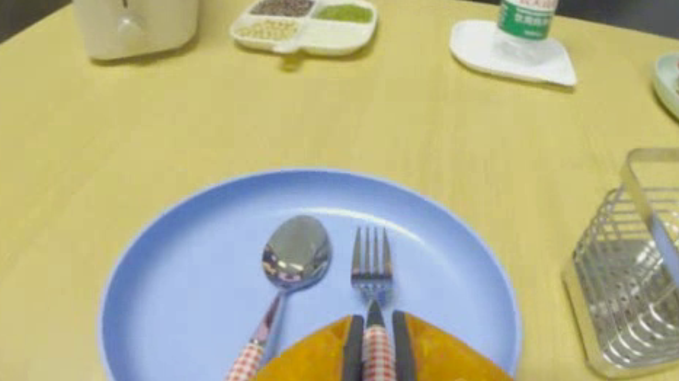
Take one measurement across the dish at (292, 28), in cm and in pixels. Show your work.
Physical size ≈ 16.4 cm
Opposite edges: (235, 21), (376, 26)
Apparent size = √((376 − 235)² + (26 − 21)²) = 141 px
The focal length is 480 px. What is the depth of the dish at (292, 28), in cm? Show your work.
Distance = focal length × physical size / apparent size = 480 × 16.4 / 141 = 55.8 cm
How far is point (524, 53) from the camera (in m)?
0.514
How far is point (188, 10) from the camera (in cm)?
47.2
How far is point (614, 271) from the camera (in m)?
0.225
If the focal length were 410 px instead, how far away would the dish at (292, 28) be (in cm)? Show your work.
Distance = focal length × physical size / apparent size = 410 × 16.4 / 141 = 47.7 cm
